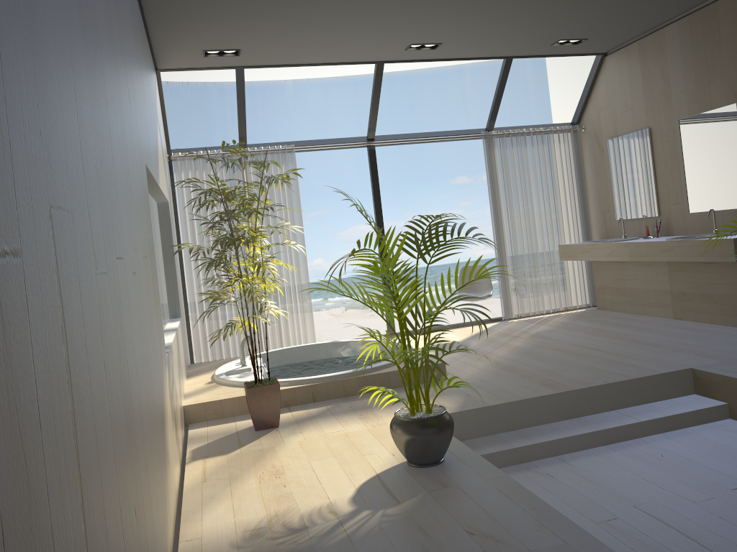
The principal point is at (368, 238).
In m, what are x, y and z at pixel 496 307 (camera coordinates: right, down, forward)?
(3.46, 1.88, 17.26)

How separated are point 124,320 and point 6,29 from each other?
104 centimetres

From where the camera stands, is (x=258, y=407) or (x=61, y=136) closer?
(x=61, y=136)

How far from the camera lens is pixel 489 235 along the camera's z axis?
17.3 metres

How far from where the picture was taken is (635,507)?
2858 millimetres

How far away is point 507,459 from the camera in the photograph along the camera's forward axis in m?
3.50

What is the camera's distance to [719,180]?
5.48m

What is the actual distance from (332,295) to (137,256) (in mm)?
14788

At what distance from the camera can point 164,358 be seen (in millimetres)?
3015

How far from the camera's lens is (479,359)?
5.14 m

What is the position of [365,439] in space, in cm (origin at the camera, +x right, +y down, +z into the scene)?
(-1, 108, 340)

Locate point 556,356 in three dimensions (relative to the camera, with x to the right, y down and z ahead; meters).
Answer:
(1.46, 0.92, 4.93)

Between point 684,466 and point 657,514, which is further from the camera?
point 684,466

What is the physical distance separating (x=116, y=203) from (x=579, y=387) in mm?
3134

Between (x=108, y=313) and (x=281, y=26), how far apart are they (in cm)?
383

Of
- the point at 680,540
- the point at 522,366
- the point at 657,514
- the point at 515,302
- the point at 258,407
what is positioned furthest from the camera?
the point at 515,302

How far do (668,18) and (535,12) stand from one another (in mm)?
1468

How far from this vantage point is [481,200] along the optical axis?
56.6 ft

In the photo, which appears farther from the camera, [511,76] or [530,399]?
[511,76]

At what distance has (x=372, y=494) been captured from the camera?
2655 mm

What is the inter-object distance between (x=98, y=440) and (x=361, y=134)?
16321 millimetres

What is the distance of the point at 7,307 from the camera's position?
74 cm

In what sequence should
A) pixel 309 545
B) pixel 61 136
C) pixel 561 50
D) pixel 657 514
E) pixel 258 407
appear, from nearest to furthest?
pixel 61 136 → pixel 309 545 → pixel 657 514 → pixel 258 407 → pixel 561 50
